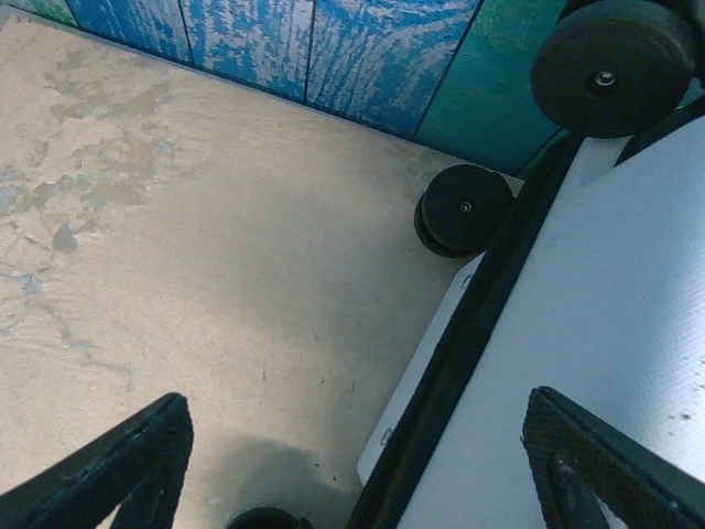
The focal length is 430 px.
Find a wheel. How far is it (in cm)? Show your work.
Location: (464, 206)
Opposite edges: (434, 252), (486, 171)
Size in pixels = √((486 - 434)² + (252 - 171)²) = 96 px
True size ≈ 6.7 cm
Depth = focal length × true size / size in pixels = 430 × 6.7 / 96 = 30.0 cm
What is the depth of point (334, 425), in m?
0.277
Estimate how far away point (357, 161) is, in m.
0.330
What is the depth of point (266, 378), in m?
0.278
